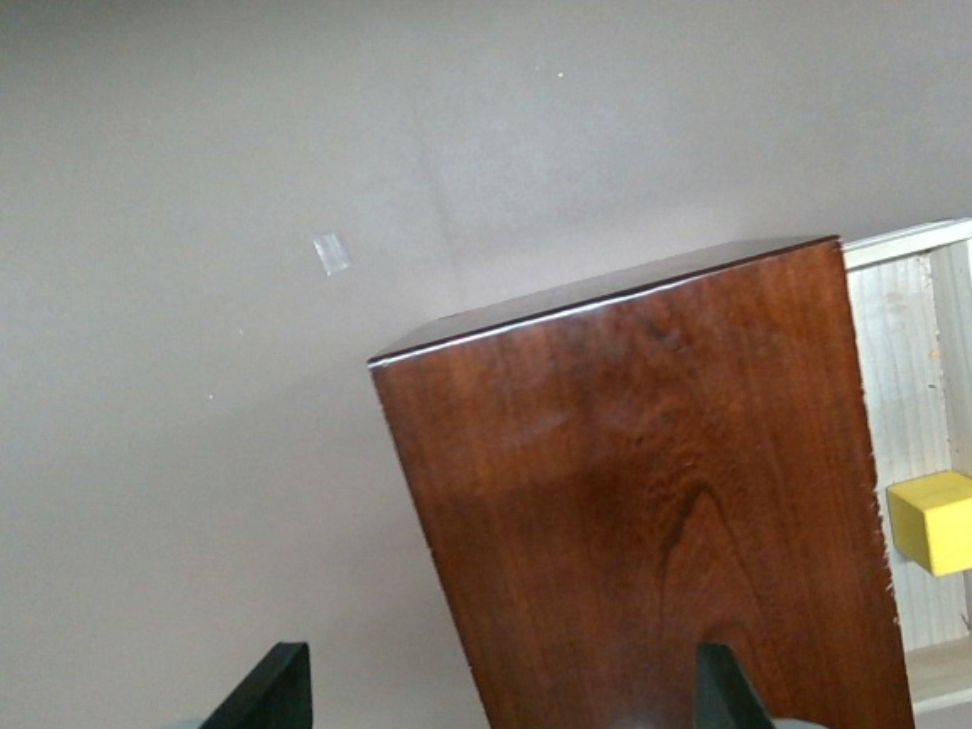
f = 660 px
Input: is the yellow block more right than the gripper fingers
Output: Yes.
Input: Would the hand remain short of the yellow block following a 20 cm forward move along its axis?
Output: Yes.
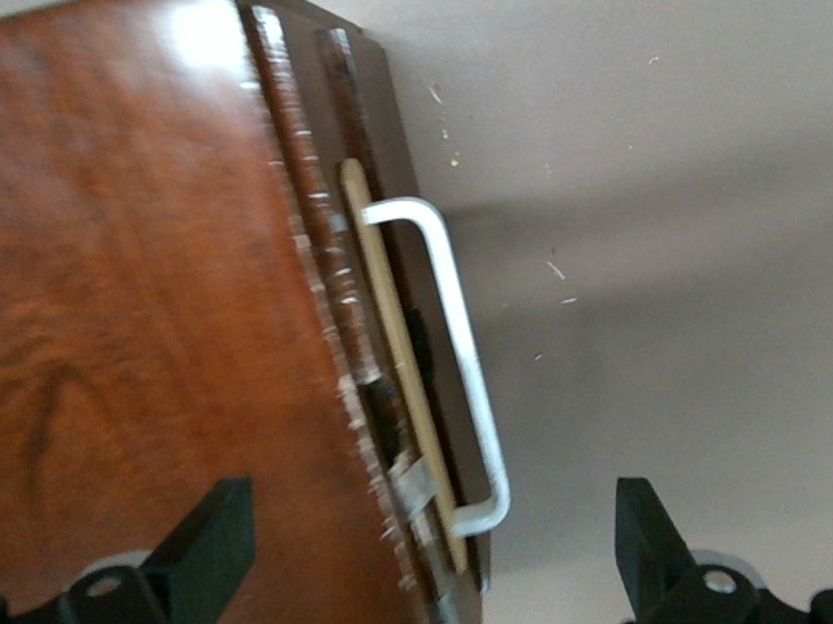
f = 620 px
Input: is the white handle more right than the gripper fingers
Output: Yes.
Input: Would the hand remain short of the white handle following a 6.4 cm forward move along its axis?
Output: Yes.
